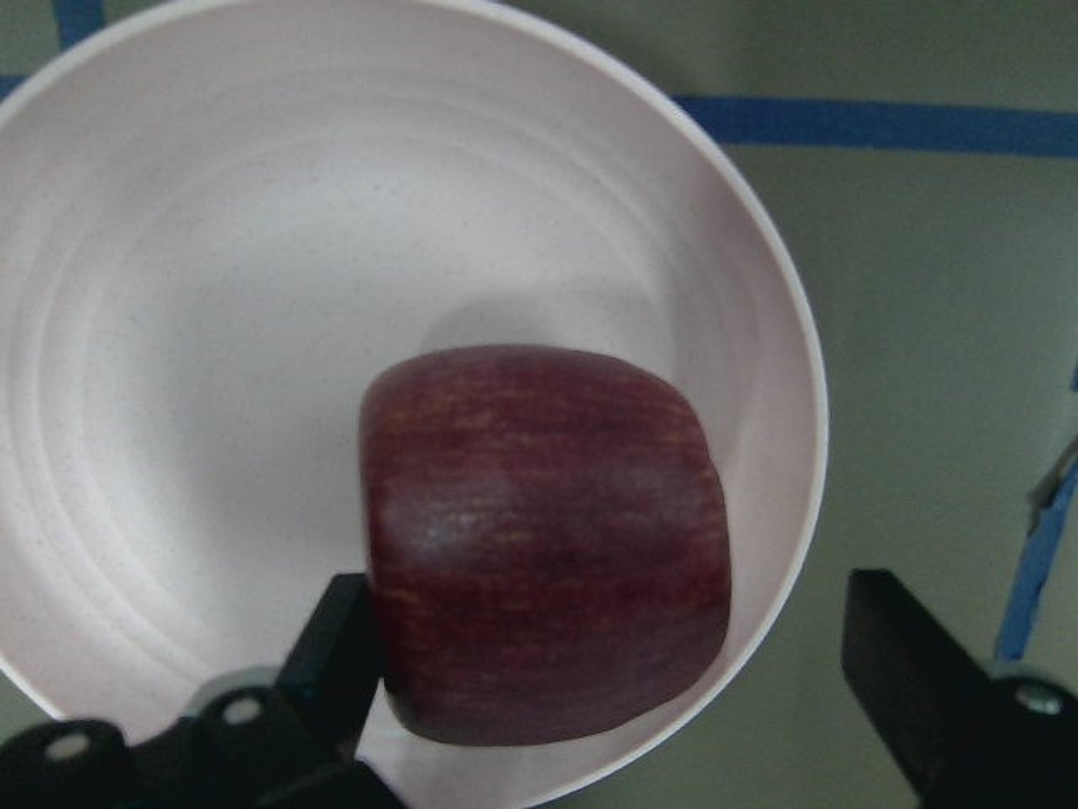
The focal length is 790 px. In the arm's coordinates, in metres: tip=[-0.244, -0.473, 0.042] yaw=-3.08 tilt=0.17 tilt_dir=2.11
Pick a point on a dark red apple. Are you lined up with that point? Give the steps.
Dark red apple: at (548, 548)
Going straight down, the gripper lands at: (609, 593)
Gap right in the image ~ -0.013 m
Gap up in the image ~ 0.028 m
Image right, in the arm's axes = (cos(yaw), sin(yaw)) = (cos(-3.08), sin(-3.08)) = (-0.998, -0.062)
Image up, in the arm's axes = (-sin(yaw), cos(yaw)) = (0.062, -0.998)
Move = gap right * image right + gap up * image up = -0.013 * (-0.998, -0.062) + 0.028 * (0.062, -0.998) = (0.015, -0.027) m
Goal = tip + move = (-0.244, -0.473) + (0.015, -0.027) = (-0.229, -0.500) m
Distance to move = sqrt(0.015**2 + (-0.027)**2) = 0.031 m
Lined up (within 0.02 m)? 0.031 >= 0.02, so no
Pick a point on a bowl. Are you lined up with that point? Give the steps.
Bowl: at (266, 201)
Going straight down, the gripper lands at: (609, 593)
Gap right in the image ~ -0.069 m
Gap up in the image ~ 0.074 m
Image right, in the arm's axes = (cos(yaw), sin(yaw)) = (cos(-3.08), sin(-3.08)) = (-0.998, -0.062)
Image up, in the arm's axes = (-sin(yaw), cos(yaw)) = (0.062, -0.998)
Move = gap right * image right + gap up * image up = -0.069 * (-0.998, -0.062) + 0.074 * (0.062, -0.998) = (0.073, -0.070) m
Goal = tip + move = (-0.244, -0.473) + (0.073, -0.070) = (-0.171, -0.543) m
Distance to move = sqrt(0.073**2 + (-0.070)**2) = 0.101 m
Lined up (within 0.02 m)? 0.101 >= 0.02, so no
